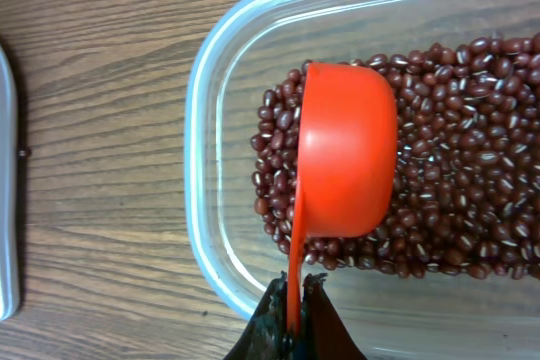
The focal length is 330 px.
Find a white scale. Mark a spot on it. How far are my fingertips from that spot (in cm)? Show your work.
Where the fingertips would meet: pixel (302, 297), depth ≈ 9.5 cm
White scale: pixel (2, 285), depth ≈ 21.1 cm
Forward = object depth - fingertip depth = 21.1 - 9.5 = 11.6 cm
Right of the fingertips ≈ -19.7 cm
Down from the fingertips ≈ 3.5 cm
Total distance = √(forward² + right² + down²) = √(11.6² + (-19.7)² + 3.5²) = 23.1 cm
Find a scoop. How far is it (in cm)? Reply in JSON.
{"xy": [347, 153], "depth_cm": 9.1}
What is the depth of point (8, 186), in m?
0.215
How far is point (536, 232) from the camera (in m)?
0.115
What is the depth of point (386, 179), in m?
0.097
